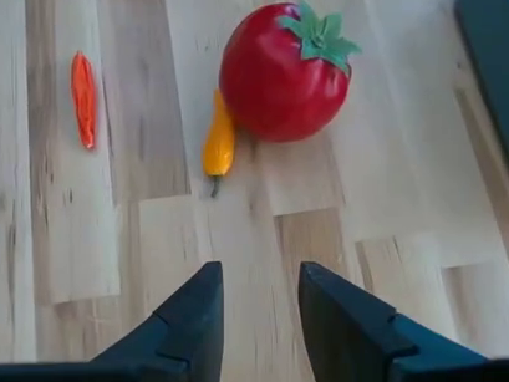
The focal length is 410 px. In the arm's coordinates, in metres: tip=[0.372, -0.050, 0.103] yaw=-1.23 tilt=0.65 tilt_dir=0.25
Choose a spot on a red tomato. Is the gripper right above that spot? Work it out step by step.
Red tomato: at (284, 71)
Spot straight below the gripper: (234, 304)
Gap right in the image ≈ 0.017 m
Gap up in the image ≈ 0.101 m
Image right, in the arm's axes = (cos(yaw), sin(yaw)) = (cos(-1.23), sin(-1.23)) = (0.334, -0.942)
Image up, in the arm's axes = (-sin(yaw), cos(yaw)) = (0.942, 0.334)
Move = gap right × image right + gap up × image up = 0.017 × (0.334, -0.942) + 0.101 × (0.942, 0.334) = (0.101, 0.018) m
Target = tip + move = (0.372, -0.050) + (0.101, 0.018) = (0.473, -0.032) m
Length of the move = √(0.101² + 0.018²) = 0.103 m
Lined up (within 0.02 m)? 0.103 ≥ 0.02, so no
